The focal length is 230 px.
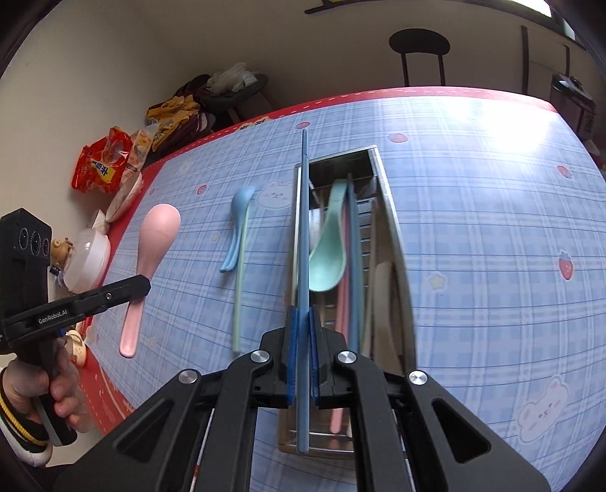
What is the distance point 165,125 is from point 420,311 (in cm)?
106.6

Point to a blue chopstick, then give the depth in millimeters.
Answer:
(304,227), 147 millimeters

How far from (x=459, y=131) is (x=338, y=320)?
0.31 m

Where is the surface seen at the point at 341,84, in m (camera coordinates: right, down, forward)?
(0.199, -0.827, 0.922)

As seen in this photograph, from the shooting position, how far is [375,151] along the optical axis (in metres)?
0.23

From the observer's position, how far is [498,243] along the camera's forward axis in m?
0.17

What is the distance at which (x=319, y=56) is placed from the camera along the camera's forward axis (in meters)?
0.81

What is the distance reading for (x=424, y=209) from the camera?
217mm

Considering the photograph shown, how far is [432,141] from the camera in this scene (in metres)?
0.25

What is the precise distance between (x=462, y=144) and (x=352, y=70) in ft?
3.08

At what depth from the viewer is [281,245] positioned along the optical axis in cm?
26.7

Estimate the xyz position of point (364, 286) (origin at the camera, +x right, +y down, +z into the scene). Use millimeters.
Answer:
(57, 31, 204)

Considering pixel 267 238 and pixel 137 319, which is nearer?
pixel 137 319

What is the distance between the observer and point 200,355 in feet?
0.78

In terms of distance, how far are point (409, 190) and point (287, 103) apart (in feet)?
3.74

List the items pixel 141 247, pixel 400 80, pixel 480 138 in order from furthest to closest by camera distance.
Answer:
pixel 400 80, pixel 480 138, pixel 141 247

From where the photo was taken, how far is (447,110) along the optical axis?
0.889ft

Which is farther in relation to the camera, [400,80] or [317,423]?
[400,80]
